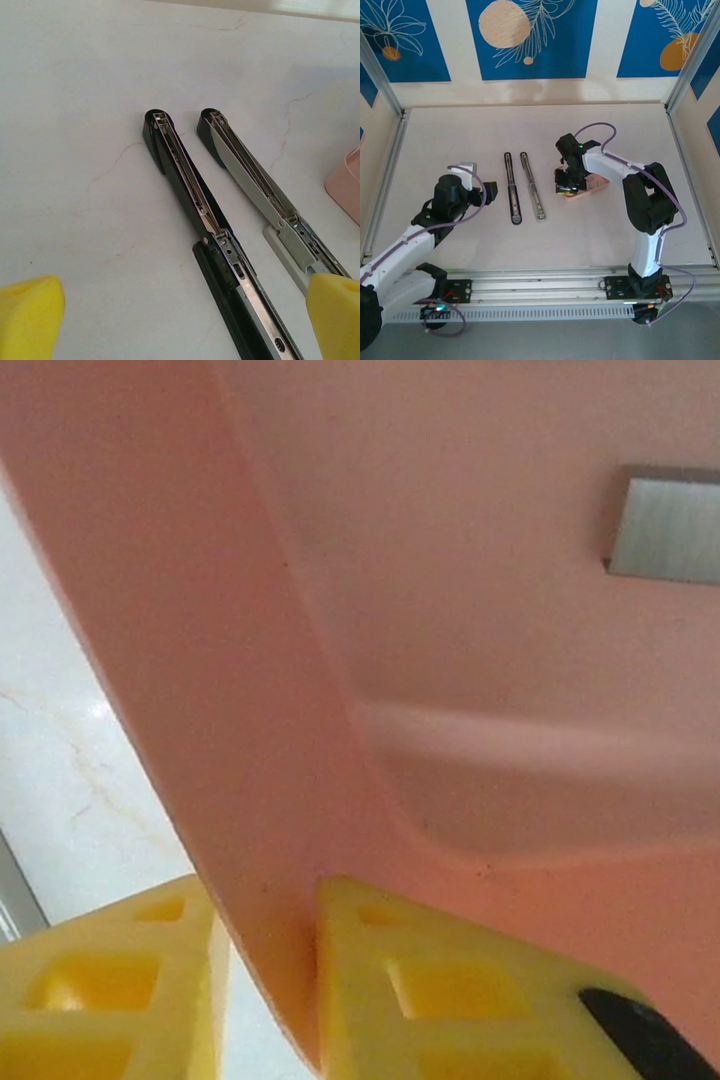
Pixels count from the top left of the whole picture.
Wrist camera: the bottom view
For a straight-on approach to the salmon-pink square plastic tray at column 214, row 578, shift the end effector 7 mm left and 41 mm up.
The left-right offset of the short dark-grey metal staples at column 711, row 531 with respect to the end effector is 52 mm right.
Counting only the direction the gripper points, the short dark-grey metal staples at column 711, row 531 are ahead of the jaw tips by 15 mm.
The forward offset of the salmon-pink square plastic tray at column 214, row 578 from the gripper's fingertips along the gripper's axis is 13 mm.
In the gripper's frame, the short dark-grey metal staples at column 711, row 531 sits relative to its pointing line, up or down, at 46 mm up.
